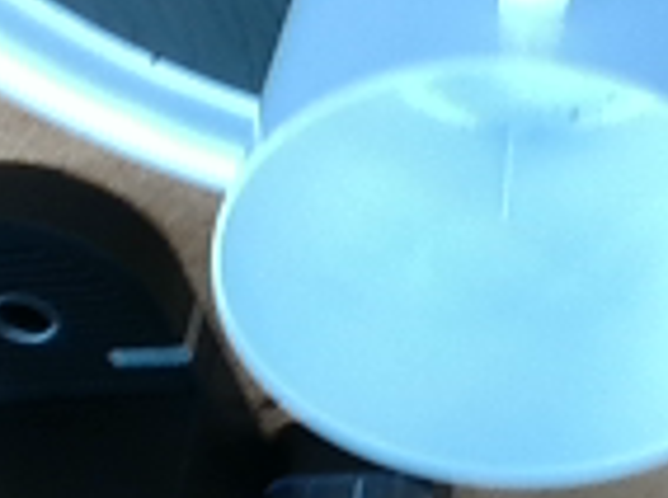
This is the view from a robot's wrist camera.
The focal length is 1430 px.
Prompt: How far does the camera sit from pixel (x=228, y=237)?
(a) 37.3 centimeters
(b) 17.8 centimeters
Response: b

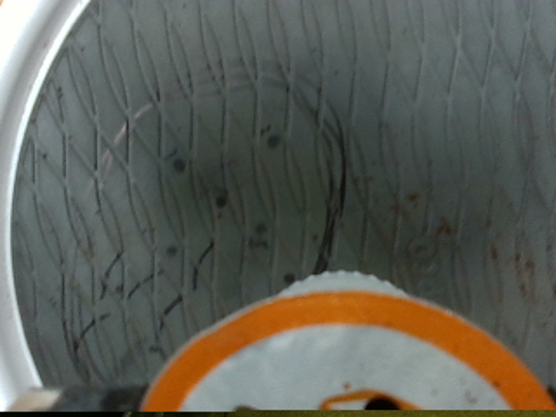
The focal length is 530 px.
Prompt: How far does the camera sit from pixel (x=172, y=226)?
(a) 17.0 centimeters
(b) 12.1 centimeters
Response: a

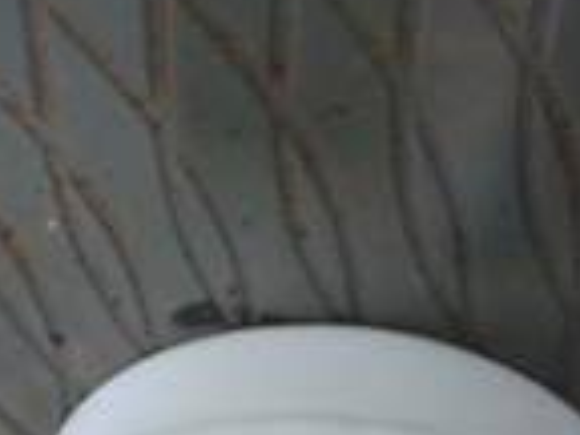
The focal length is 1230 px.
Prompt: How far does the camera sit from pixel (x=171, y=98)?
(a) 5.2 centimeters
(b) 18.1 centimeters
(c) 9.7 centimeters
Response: c

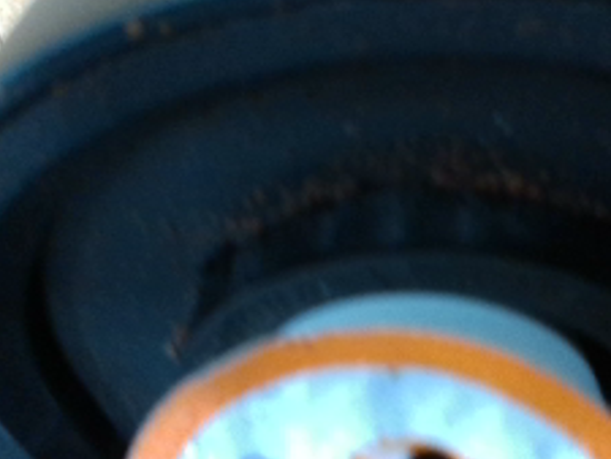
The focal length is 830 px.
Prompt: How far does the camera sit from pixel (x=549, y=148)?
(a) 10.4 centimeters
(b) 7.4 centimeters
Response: b

